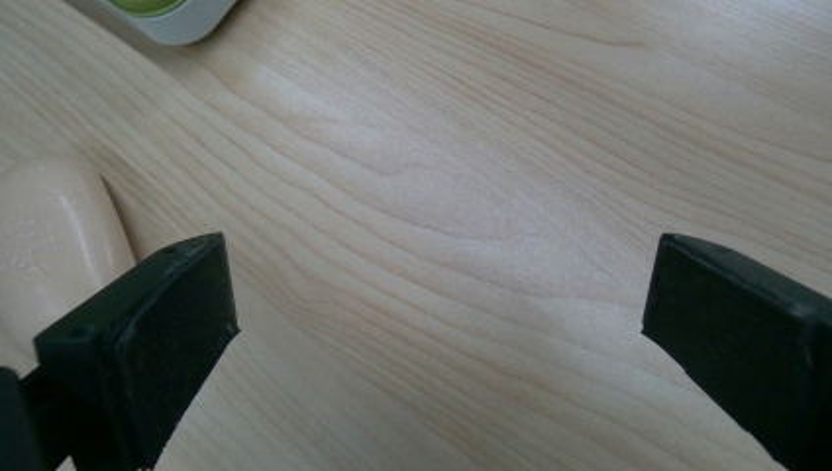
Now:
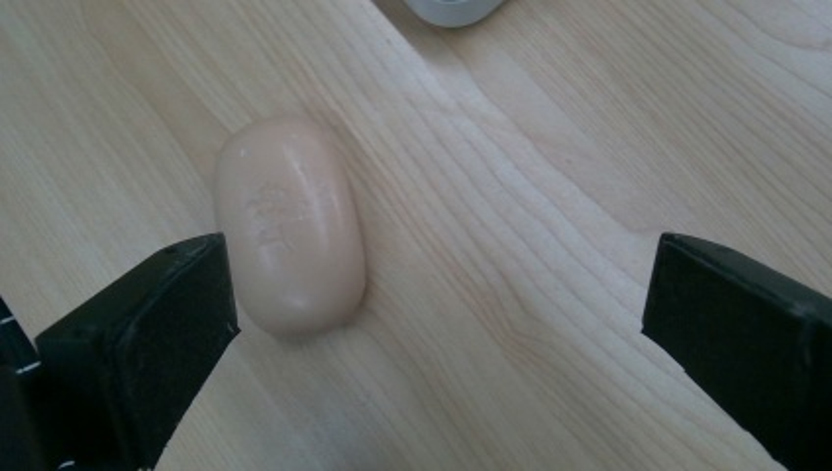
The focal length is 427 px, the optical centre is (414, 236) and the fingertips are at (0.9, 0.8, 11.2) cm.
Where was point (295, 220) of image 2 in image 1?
[50, 244]
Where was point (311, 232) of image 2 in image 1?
[68, 253]
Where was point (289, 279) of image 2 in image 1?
[43, 300]
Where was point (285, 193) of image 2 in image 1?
[37, 221]
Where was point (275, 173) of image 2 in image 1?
[28, 206]
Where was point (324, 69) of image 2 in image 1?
[91, 111]
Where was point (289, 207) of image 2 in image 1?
[43, 233]
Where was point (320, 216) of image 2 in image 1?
[80, 237]
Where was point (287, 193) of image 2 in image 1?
[41, 221]
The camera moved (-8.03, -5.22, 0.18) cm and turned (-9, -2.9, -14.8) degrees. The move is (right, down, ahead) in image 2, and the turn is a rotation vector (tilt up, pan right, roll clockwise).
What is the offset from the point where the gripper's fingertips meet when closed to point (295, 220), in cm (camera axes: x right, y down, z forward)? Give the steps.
Match in image 1: (50, 244)
Lens distortion: small
Corrected for the turn = (50, 244) rotated by (9, 2.9, 14.8) degrees = (95, 89)
Shift in x = 95 - 295 = -200 px
Pixels from centre = 95 - 414 = -319 px
Depth = (focal length * move right - pixels from centre * move ahead) / shift = (427 * (-8.03) - (-319) * 0.18) / (-200) = (-3428.81 - (-57.42)) / (-200) = -3371.39 / (-200) = 16.9 cm
Right of the camera = (x - centre x) * depth / focal length = (295 - 414) * 16.9 / 427 = -4.7 cm
Down from the camera = (y - centre y) * depth / focal length = (220 - 236) * 16.9 / 427 = -0.6 cm
From the fingertips = (right, down, depth) - fingertips = (-4.7, -0.6, 16.9) - (0.9, 0.8, 11.2) = (-5.6, -1.4, 5.7) cm
Between the fingers? no
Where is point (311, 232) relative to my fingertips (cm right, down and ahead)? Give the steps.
Match in image 1: (68, 253)
Lens distortion: small
Corrected for the turn = (68, 253) rotated by (9, 2.9, 14.8) degrees = (111, 102)
Shift in x = 111 - 311 = -200 px
Pixels from centre = 111 - 414 = -303 px
Depth = (focal length * move right - pixels from centre * move ahead) / shift = (427 * (-8.03) - (-303) * 0.18) / (-200) = (-3428.81 - (-54.54)) / (-200) = -3374.27 / (-200) = 16.9 cm
Right of the camera = (x - centre x) * depth / focal length = (311 - 414) * 16.9 / 427 = -4.1 cm
Down from the camera = (y - centre y) * depth / focal length = (232 - 236) * 16.9 / 427 = -0.2 cm
From the fingertips = (right, down, depth) - fingertips = (-4.1, -0.2, 16.9) - (0.9, 0.8, 11.2) = (-5.0, -1.0, 5.7) cm
Between the fingers? no
